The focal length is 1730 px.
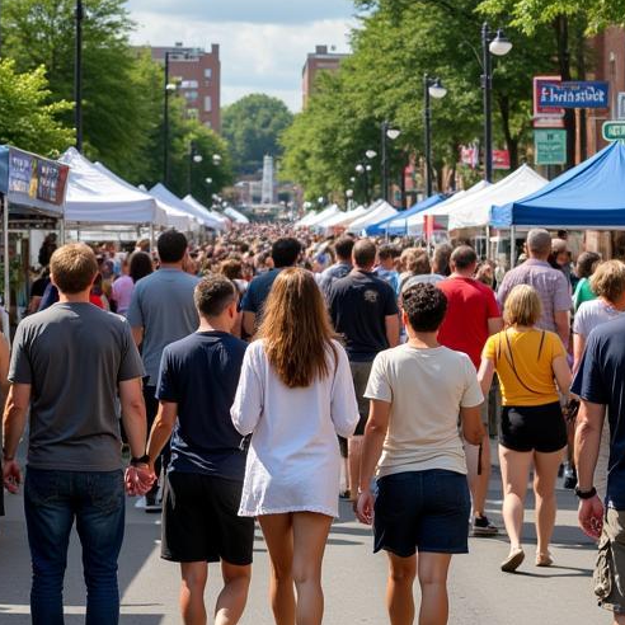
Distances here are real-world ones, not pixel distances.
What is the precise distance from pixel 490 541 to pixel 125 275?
10.1 m

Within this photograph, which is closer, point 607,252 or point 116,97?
point 607,252

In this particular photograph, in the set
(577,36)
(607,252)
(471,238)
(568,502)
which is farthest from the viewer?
(577,36)

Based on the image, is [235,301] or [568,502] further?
[568,502]

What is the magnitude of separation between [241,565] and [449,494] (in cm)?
99

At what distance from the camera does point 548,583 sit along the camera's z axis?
10.8 metres

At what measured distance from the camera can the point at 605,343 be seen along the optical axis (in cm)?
688

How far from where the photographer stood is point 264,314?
25.4 ft

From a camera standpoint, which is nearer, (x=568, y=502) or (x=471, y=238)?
(x=568, y=502)

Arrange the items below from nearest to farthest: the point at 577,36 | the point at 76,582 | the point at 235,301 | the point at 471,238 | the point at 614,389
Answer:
the point at 614,389
the point at 235,301
the point at 76,582
the point at 471,238
the point at 577,36

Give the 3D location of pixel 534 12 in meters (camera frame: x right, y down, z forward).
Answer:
(3.71, -5.02, 28.83)

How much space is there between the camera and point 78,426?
759cm

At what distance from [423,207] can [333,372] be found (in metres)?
31.7

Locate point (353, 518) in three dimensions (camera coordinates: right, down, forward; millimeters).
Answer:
(327, 1638, 13920)

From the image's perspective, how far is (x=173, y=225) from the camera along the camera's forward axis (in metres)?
33.8

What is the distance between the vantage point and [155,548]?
12.3m

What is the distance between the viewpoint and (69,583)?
10678 mm

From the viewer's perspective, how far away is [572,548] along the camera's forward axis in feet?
40.4

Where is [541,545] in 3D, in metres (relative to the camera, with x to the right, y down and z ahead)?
(1.49, 1.51, 11.44)

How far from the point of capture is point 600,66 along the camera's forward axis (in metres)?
59.7

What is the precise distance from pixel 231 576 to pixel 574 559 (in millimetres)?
4485

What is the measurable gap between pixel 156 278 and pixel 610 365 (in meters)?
6.00

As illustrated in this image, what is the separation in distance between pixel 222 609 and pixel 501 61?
44521 millimetres
